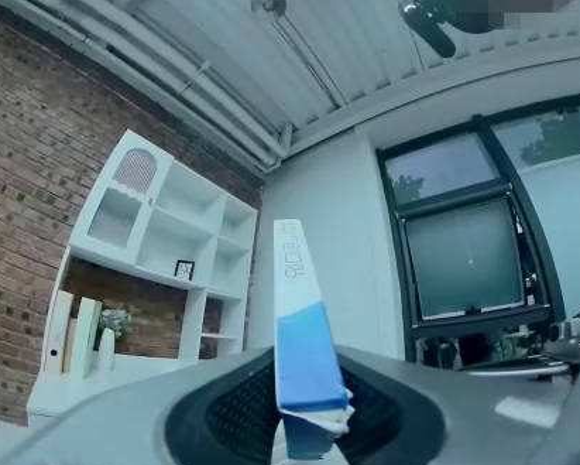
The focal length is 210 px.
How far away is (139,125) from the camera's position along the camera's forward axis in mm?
1233

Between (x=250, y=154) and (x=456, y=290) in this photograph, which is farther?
(x=250, y=154)

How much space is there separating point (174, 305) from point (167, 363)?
1.161 ft

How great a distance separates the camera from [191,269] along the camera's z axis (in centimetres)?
121.5

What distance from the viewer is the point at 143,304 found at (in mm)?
1041

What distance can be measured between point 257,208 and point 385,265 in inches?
52.19

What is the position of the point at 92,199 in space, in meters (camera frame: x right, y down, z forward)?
(-0.838, -0.151, 0.715)

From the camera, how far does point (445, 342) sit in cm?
106.6

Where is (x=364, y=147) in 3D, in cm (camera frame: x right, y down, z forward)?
(57.9, -66.5, 156.4)

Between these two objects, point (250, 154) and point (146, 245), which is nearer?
point (146, 245)

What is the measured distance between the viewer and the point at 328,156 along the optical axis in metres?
1.822

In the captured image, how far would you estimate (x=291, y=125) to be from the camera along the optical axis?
1.990 meters

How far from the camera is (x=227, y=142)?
172.2 cm

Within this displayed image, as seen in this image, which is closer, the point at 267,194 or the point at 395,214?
the point at 395,214

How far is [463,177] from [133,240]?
2.135 m

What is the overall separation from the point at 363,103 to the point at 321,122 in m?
0.416

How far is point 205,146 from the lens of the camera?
169.1 centimetres

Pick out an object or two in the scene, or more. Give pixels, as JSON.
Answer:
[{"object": "box", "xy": [295, 324]}]
